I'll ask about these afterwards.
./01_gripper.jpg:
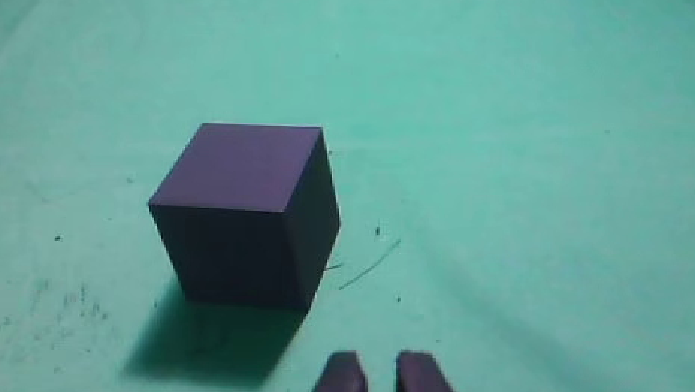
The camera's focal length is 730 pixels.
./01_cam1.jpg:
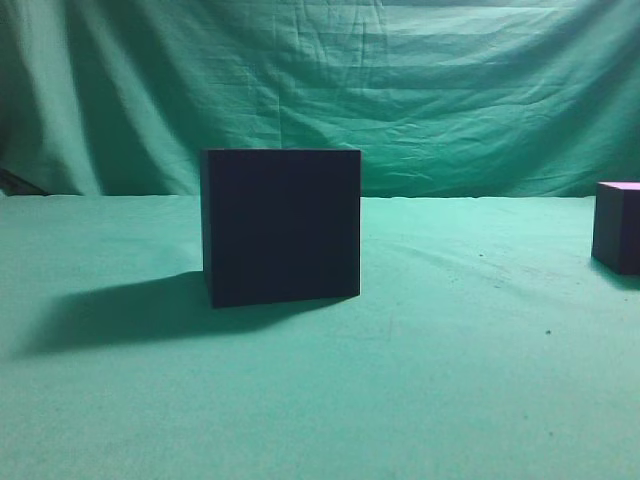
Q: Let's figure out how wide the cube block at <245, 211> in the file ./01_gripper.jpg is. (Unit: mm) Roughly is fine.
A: 84
